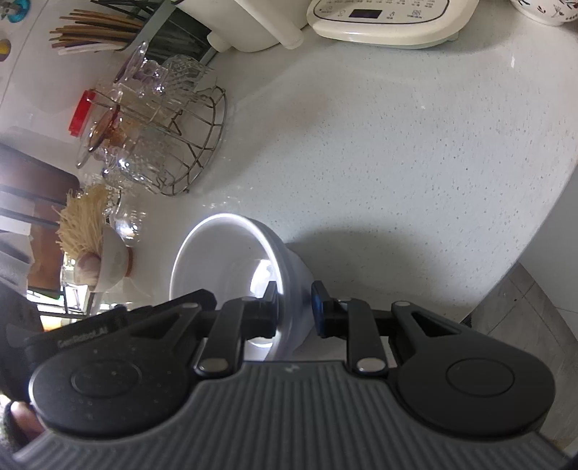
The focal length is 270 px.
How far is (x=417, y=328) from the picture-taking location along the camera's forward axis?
6.9cm

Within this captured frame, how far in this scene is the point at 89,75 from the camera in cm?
33.9

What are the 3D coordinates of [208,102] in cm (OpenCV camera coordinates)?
(-11.8, -16.7, 33.5)

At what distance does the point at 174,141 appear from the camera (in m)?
0.295

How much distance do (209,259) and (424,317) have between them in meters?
0.152

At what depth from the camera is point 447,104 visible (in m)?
0.162

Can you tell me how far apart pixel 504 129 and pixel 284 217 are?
18.9cm

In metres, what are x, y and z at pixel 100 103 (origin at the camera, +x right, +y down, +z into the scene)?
(-0.333, -0.205, 0.340)

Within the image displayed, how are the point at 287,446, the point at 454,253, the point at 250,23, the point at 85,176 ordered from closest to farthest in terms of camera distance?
the point at 287,446 < the point at 454,253 < the point at 250,23 < the point at 85,176

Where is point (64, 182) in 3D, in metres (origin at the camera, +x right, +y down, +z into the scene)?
(-0.468, -0.080, 0.395)

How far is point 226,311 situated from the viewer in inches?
3.35

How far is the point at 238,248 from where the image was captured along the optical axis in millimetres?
186

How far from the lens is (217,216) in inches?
6.44

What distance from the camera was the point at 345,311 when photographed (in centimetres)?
9.4

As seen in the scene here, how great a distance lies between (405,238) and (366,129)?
0.092 m

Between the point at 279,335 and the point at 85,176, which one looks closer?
the point at 279,335

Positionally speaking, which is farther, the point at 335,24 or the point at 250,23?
the point at 250,23

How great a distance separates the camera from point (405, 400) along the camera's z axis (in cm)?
4.2

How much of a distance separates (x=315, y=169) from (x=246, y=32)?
0.679ft

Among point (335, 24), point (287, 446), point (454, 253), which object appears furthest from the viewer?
point (335, 24)

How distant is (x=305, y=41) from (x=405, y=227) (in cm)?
24.0

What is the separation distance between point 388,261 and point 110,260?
1.227ft

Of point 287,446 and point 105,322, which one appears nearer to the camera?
point 287,446
